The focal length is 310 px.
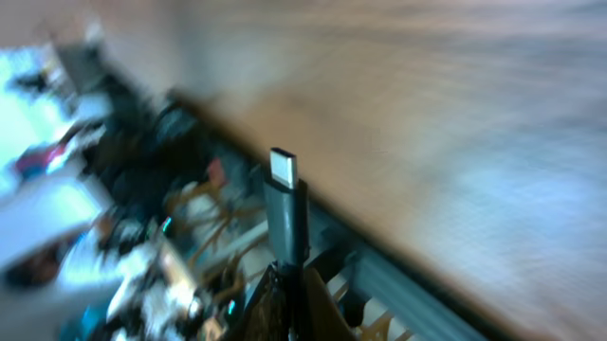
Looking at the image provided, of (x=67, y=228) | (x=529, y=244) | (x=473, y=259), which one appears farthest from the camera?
(x=67, y=228)

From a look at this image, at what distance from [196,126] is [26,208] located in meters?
0.199

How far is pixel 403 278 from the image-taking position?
25.5 cm

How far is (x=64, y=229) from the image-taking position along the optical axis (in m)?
0.337

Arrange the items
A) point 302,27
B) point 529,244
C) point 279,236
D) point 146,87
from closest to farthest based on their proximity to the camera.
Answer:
point 279,236 < point 529,244 < point 302,27 < point 146,87

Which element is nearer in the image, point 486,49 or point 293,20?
point 486,49

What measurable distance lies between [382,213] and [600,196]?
0.140 metres

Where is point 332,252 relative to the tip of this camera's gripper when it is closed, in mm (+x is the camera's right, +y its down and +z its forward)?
(32, 48, 212)

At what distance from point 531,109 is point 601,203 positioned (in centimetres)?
5.5

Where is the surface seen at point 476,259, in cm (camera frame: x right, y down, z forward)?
(12.2, 6.2, 21.1)

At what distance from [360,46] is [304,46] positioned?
0.056 m

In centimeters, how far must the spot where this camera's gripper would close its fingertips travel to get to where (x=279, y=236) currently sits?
1.9

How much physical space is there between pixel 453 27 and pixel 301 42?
121mm

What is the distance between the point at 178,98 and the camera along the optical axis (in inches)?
19.33

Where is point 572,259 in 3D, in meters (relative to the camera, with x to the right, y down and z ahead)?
(0.148, 0.049, 0.166)

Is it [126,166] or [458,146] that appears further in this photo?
[126,166]

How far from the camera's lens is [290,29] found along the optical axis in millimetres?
251

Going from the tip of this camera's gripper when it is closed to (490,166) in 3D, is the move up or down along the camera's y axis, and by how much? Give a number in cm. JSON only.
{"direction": "up", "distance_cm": 3.6}

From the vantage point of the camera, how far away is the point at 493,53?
0.153 metres

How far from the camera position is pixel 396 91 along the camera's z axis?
0.664 feet

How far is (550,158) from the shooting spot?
15.4cm

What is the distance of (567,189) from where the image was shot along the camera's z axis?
15.4 cm

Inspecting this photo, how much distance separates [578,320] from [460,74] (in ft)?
0.521

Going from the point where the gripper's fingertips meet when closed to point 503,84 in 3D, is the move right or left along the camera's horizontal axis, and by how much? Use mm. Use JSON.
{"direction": "right", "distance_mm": 103}

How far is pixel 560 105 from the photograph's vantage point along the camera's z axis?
142mm

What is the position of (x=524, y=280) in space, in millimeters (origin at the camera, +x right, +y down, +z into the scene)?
(141, 70, 192)

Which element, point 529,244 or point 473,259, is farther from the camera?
point 473,259
